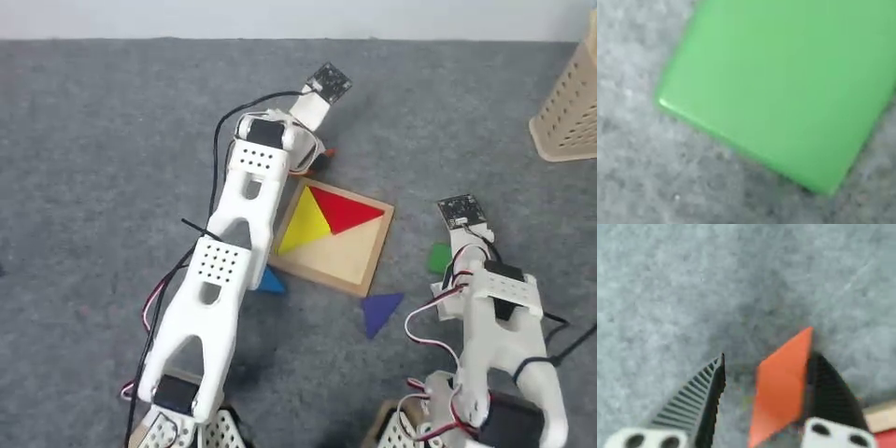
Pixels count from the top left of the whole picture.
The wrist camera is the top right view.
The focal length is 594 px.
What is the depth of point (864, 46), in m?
0.096
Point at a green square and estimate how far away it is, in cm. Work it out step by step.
Pixel: (798, 46)
Opposite edges: (698, 1), (884, 107)
Apparent size = √((884 - 698)² + (107 - 1)²) = 214 px
Physical size ≈ 3.5 cm
Distance from the camera = focal length × physical size / apparent size = 594 × 3.5 / 214 = 9.7 cm
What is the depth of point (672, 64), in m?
0.097
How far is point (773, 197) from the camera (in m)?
0.111
